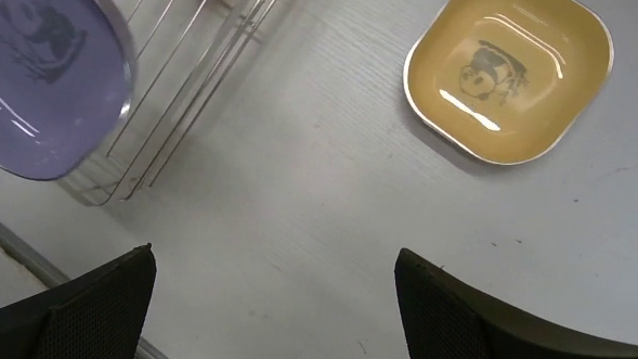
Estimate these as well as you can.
Is the rack located at 191,29 left or right of the robot hand? Answer: left
Sideways, where's the panda drawing located at 492,72 compared to the fingertips? Answer: 0.188 metres to the right
Should the TCP slide left or right to align with the purple plate located at 39,55? Answer: left
How far is the yellow plate located at 513,56 beyond where the jaws currently end, along the gripper axis? Answer: 0.267 metres
